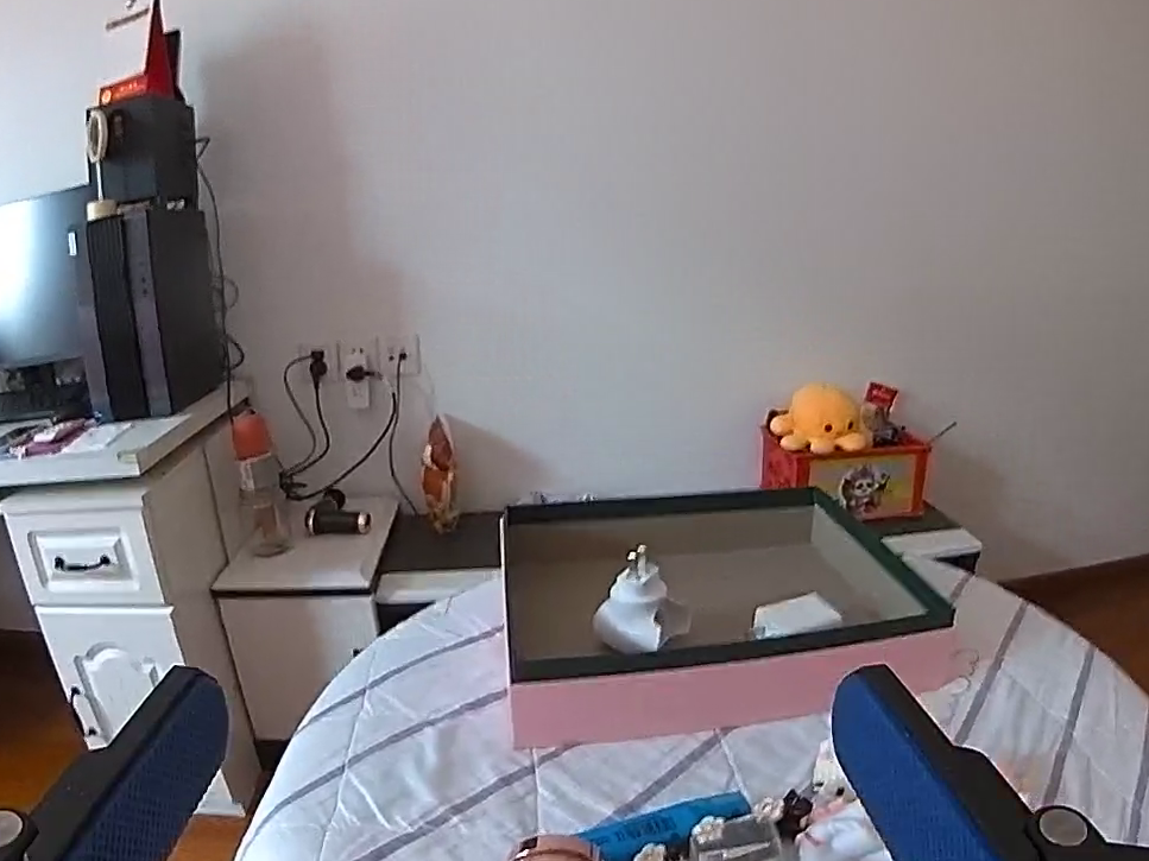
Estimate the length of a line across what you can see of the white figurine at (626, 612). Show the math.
Real span ≈ 5.6 cm
Endpoints: (595, 634), (666, 586)
Span in the image = √((666 - 595)² + (634 - 586)²) = 86 px
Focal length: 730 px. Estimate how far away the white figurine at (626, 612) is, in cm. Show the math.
Distance from the camera = focal length · real span / span in the image = 730 · 5.6 / 86 = 47.5 cm
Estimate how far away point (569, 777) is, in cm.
36.9
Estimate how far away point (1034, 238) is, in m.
1.443
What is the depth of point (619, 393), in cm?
152.5
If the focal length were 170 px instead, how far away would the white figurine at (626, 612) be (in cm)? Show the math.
Distance from the camera = focal length · real span / span in the image = 170 · 5.6 / 86 = 11.1 cm
